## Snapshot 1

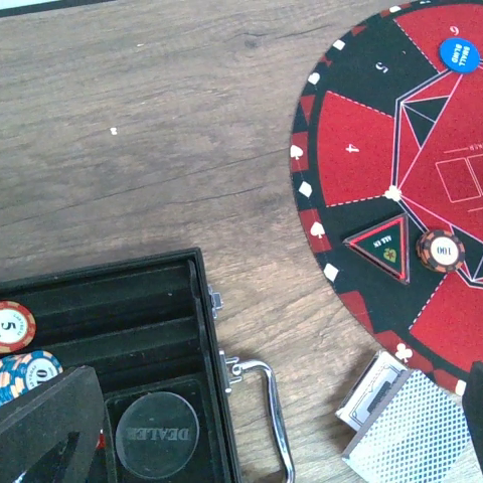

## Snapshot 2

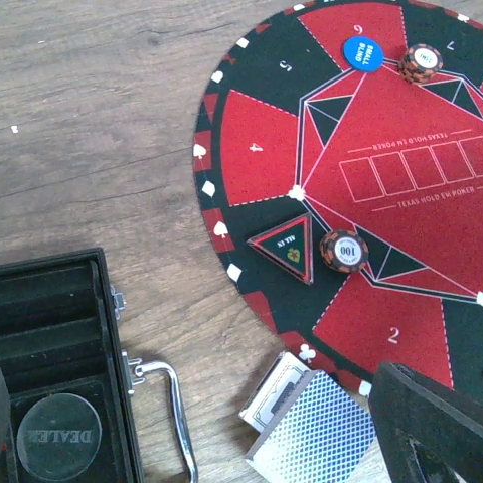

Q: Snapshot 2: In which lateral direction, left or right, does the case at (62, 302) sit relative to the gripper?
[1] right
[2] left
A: [2] left
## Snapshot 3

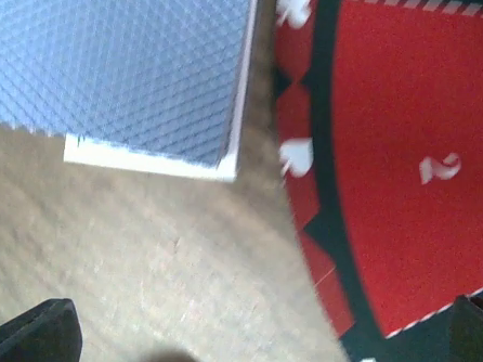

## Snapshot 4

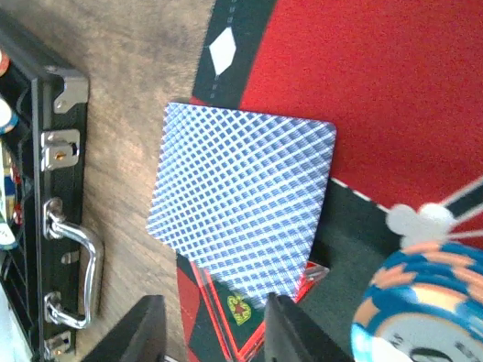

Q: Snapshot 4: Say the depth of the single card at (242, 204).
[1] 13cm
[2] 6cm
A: [1] 13cm
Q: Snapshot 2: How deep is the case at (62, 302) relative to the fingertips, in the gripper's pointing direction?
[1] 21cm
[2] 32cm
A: [1] 21cm
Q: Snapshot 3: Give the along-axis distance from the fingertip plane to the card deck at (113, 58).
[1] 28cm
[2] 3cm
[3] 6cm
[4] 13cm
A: [3] 6cm
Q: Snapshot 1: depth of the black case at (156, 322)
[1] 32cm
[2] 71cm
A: [1] 32cm
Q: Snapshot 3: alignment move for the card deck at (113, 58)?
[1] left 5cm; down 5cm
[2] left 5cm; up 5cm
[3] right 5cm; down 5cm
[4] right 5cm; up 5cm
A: [2] left 5cm; up 5cm
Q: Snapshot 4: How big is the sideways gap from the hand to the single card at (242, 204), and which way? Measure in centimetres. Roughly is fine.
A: right 1cm
